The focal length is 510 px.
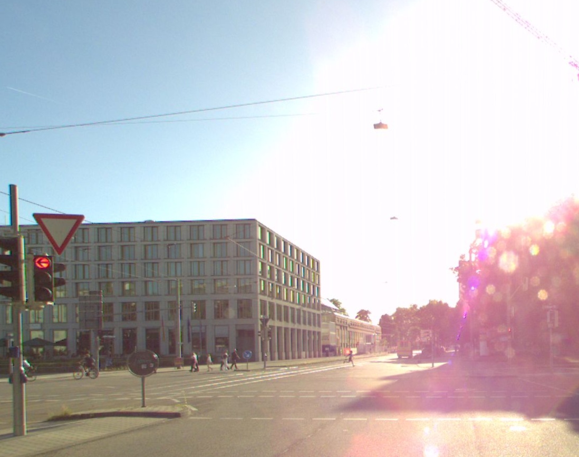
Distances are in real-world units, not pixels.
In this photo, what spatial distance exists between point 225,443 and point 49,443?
9.47ft

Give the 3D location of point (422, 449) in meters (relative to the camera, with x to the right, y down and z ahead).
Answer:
(1.94, 3.32, 7.35)

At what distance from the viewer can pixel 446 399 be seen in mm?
14300

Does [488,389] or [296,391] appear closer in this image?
[488,389]

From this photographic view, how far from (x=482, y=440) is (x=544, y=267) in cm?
3942

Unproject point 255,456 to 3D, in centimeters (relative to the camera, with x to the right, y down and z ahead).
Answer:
(-53, 321, 743)

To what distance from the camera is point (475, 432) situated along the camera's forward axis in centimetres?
832

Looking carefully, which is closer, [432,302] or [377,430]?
[377,430]

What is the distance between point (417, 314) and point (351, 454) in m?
69.4

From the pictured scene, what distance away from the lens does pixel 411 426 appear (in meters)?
9.53

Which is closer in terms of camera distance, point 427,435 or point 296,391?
point 427,435

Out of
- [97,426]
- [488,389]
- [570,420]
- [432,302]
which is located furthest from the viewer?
[432,302]

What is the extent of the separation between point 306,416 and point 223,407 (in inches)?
127

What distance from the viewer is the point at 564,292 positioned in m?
38.0

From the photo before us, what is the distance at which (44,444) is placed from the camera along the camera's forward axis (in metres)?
9.50

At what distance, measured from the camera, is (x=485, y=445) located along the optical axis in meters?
7.15

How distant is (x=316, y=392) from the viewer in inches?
702

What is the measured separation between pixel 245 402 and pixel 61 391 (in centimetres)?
1196

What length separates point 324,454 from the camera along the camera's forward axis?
7.38m

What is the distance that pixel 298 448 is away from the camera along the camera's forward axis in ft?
25.6

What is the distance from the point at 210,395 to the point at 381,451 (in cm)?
1245

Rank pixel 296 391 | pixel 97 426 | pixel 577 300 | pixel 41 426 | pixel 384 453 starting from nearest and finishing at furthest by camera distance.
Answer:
pixel 384 453
pixel 97 426
pixel 41 426
pixel 296 391
pixel 577 300

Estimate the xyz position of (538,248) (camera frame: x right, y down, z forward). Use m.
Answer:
(20.65, 0.93, 40.41)
